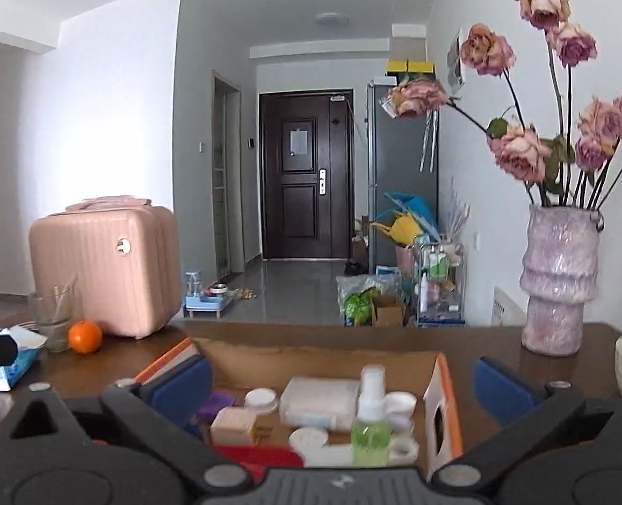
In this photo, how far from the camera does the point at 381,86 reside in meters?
2.95

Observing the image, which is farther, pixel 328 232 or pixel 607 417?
pixel 328 232

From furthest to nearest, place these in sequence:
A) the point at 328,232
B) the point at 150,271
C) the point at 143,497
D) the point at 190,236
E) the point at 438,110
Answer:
1. the point at 328,232
2. the point at 190,236
3. the point at 438,110
4. the point at 150,271
5. the point at 143,497

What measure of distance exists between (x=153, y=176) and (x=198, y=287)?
3.221ft

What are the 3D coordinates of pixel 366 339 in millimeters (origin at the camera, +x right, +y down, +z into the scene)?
(95, 151, 674)

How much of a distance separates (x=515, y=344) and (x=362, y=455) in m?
0.44

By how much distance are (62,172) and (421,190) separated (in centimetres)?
306.4

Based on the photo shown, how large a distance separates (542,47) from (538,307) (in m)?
0.87

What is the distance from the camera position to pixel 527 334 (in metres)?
0.59

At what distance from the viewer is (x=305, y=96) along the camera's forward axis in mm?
4737

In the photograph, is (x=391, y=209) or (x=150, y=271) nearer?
(x=150, y=271)

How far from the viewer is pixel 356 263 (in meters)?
4.52

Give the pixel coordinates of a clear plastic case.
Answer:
(319, 401)

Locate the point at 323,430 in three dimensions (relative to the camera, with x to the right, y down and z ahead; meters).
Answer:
(0.010, 0.191, 0.401)

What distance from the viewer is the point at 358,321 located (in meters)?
2.69

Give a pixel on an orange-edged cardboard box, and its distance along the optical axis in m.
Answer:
(443, 393), 0.372 m

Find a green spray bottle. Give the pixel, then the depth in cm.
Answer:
(370, 419), 28.9 cm

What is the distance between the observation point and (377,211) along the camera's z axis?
3.14m

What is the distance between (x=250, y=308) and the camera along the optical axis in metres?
3.33

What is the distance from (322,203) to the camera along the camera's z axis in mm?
4937
